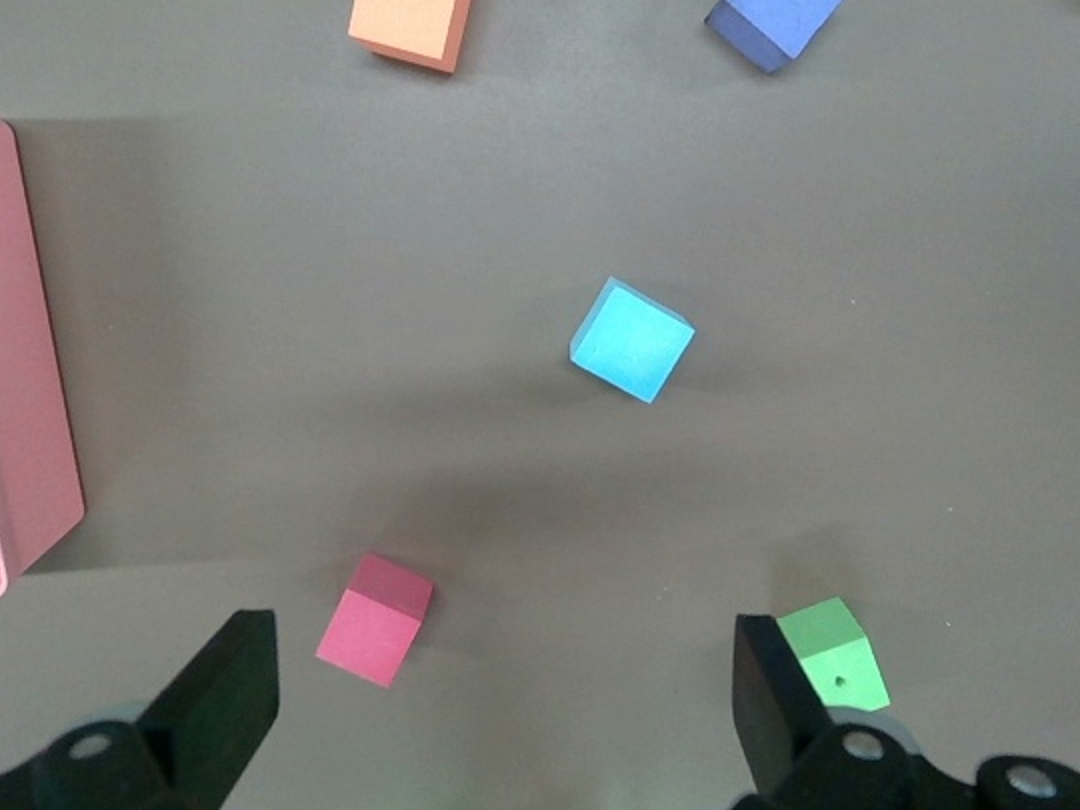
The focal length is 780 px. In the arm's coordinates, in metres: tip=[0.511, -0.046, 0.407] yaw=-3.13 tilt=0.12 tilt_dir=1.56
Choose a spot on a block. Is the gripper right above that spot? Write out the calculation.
Block: at (629, 341)
Spot straight below the gripper: (545, 308)
Gap right in the image ≈ 0.056 m
Gap up in the image ≈ -0.012 m
Image right, in the arm's axes = (cos(yaw), sin(yaw)) = (cos(-3.13), sin(-3.13)) = (-1.000, -0.012)
Image up, in the arm's axes = (-sin(yaw), cos(yaw)) = (0.012, -1.000)
Move = gap right × image right + gap up × image up = 0.056 × (-1.000, -0.012) + (-0.012) × (0.012, -1.000) = (-0.056, 0.011) m
Goal = tip + move = (0.511, -0.046) + (-0.056, 0.011) = (0.455, -0.035) m
Distance to move = √((-0.056)² + 0.011²) = 0.057 m
Lined up (within 0.02 m)? 0.057 ≥ 0.02, so no
